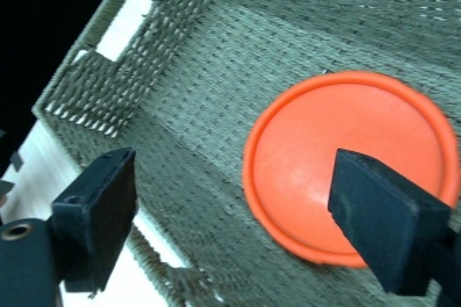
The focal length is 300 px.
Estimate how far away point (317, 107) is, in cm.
24.4
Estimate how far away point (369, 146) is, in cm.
21.9
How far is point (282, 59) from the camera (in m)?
0.295
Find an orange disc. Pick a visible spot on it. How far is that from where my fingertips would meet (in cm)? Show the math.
Where the fingertips would meet: at (227, 161), depth ≈ 11.2 cm
Orange disc: at (351, 110), depth ≈ 23.1 cm
Ahead = object depth - fingertip depth = 23.1 - 11.2 = 11.9 cm
Right of the fingertips ≈ 10.7 cm
Down from the fingertips ≈ -3.3 cm
Distance = √(ahead² + right² + down²) = √(11.9² + 10.7² + (-3.3)²) = 16.3 cm
